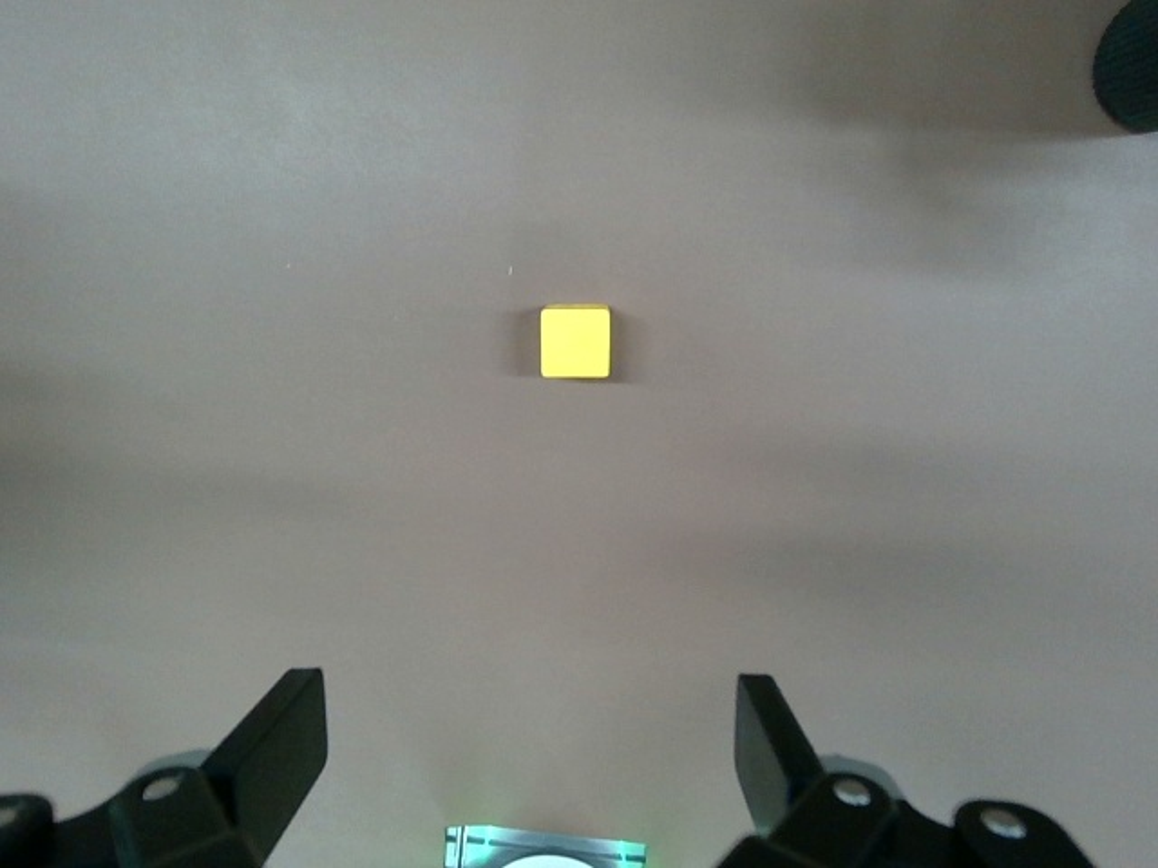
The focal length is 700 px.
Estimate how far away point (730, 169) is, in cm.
51.8
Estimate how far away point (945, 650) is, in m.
0.611
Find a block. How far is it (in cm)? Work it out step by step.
Pixel: (572, 330)
Edge pixels: (576, 304), (576, 377)
Size in the image = 377 − 304 = 73 px
Real size ≈ 5.1 cm
Depth = focal length × real size / size in the image = 700 × 5.1 / 73 = 48.9 cm
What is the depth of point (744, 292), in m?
0.540
